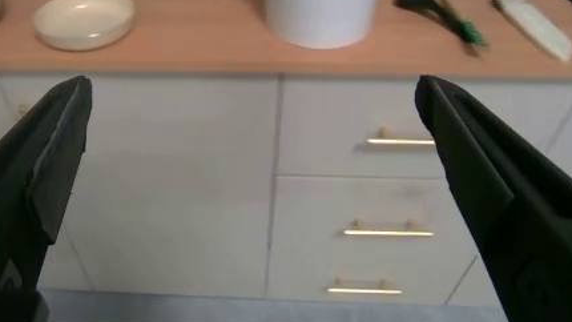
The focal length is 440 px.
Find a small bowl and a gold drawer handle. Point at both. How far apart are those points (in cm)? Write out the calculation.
Small bowl: pixel (85, 19), depth ≈ 60.9 cm
Gold drawer handle: pixel (361, 230), depth ≈ 77.4 cm
Difference in the image plane ≈ 55.5 cm
Depth difference = 77.4 - 60.9 = 16.5 cm
Total distance = sqrt(difference in the image plane^2 + depth difference^2) = sqrt(55.5^2 + 16.5^2) = 57.9 cm
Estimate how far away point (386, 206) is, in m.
0.747
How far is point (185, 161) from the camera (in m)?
0.680
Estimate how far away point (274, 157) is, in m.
0.666
